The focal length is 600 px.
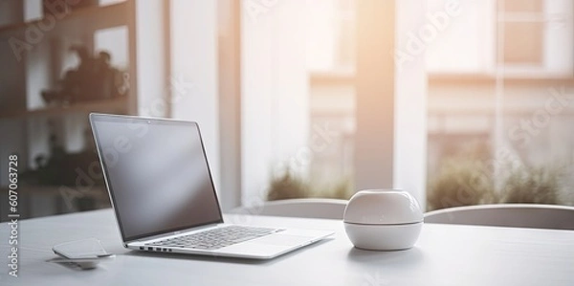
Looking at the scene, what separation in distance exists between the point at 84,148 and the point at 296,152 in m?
1.09

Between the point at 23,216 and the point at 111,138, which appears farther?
the point at 23,216

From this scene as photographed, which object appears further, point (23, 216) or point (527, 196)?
point (23, 216)

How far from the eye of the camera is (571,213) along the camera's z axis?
1.43 metres

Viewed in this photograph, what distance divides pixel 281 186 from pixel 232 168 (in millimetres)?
323

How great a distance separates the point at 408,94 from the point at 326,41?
0.92 metres

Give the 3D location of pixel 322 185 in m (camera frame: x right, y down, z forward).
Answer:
(0.17, 0.20, 2.92)

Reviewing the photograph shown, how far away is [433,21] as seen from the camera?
8.78 feet

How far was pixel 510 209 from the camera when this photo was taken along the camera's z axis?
152cm

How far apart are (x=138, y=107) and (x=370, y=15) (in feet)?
3.82

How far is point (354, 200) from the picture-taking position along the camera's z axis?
3.33 feet

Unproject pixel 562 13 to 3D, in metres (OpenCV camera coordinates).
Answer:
(1.33, -0.63, 2.92)

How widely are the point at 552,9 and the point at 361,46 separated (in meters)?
1.14

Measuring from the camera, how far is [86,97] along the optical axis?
3.01 m

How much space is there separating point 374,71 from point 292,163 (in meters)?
0.75

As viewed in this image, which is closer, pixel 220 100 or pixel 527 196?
pixel 527 196

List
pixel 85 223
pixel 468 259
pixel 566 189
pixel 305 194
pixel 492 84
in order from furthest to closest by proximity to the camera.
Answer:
pixel 492 84 > pixel 305 194 > pixel 566 189 > pixel 85 223 > pixel 468 259

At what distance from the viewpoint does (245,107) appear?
312 cm

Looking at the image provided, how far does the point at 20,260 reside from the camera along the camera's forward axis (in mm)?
916

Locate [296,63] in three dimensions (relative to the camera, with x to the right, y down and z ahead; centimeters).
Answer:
(5, -44, 337)

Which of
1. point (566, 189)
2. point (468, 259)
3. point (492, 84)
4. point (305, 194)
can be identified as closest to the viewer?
point (468, 259)

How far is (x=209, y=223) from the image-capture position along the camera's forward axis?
3.97 ft

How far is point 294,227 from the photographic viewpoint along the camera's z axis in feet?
4.33
